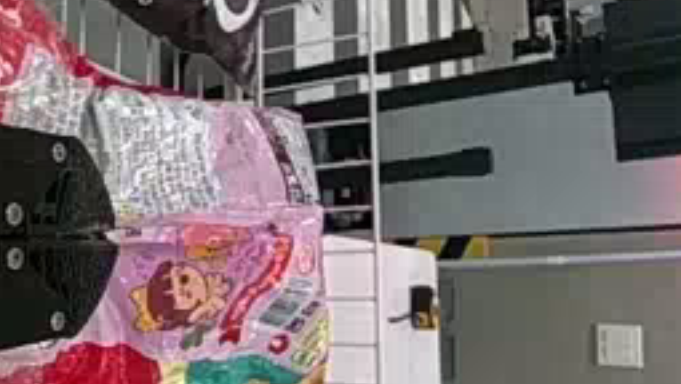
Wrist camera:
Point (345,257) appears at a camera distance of 0.87 m.
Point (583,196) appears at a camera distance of 1.64 m.
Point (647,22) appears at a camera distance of 1.17 m.
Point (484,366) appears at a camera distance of 1.87 m.
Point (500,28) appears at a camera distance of 7.62 m.
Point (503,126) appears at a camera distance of 1.75 m.
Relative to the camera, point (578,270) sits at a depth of 1.81 m.
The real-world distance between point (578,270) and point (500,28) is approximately 6.39 m.
